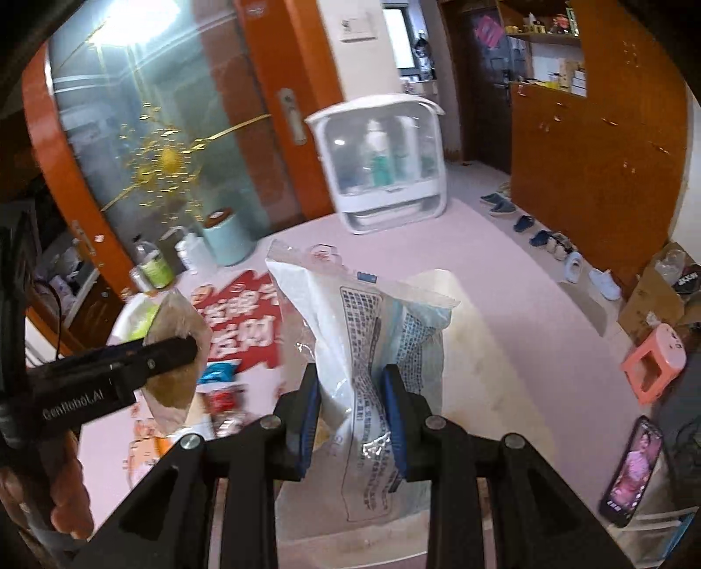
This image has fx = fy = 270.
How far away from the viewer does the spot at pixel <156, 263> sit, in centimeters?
about 60.6 cm
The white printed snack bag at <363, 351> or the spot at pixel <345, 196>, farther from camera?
the spot at pixel <345, 196>
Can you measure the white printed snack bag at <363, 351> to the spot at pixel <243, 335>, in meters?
about 0.429 m
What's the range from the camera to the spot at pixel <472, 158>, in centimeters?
about 271.7 cm
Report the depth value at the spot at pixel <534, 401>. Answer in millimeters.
about 277 mm
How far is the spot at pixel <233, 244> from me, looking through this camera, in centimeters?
about 62.8 cm
